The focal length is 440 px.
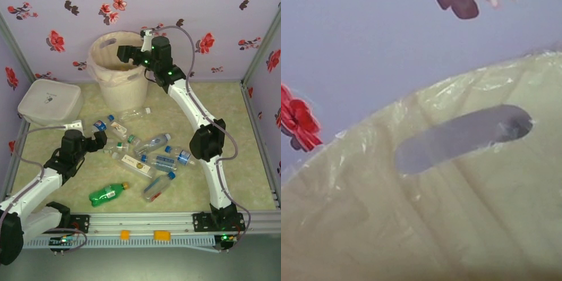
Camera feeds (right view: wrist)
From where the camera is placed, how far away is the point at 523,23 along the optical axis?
0.267 meters

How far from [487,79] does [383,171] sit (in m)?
0.087

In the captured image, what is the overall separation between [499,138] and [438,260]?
10.4cm

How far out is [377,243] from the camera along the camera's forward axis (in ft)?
0.991

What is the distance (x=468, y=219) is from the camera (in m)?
0.322

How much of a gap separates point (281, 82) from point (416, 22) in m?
0.197

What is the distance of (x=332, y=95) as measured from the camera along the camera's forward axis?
41.2 cm

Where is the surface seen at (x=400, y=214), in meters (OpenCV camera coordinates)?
(-0.015, 0.051, 0.306)

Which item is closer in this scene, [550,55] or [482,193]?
[550,55]

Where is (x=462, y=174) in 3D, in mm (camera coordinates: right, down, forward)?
(27, 23, 305)

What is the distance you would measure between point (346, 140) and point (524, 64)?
4.43 inches

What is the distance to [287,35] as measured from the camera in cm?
38.4

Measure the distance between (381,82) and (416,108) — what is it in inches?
3.83

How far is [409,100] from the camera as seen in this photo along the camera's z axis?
0.274m

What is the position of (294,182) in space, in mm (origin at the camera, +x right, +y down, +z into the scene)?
(-77, 26, 258)

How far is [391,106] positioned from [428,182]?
63 mm

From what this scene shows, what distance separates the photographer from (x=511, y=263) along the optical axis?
34.3cm

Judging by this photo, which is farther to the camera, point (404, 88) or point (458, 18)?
point (404, 88)

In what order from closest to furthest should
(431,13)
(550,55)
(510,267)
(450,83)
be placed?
(550,55) < (450,83) < (431,13) < (510,267)

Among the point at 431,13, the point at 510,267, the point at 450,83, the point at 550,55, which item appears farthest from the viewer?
the point at 510,267

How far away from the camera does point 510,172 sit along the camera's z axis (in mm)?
301

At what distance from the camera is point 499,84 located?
0.264m

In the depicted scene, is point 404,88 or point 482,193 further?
point 404,88
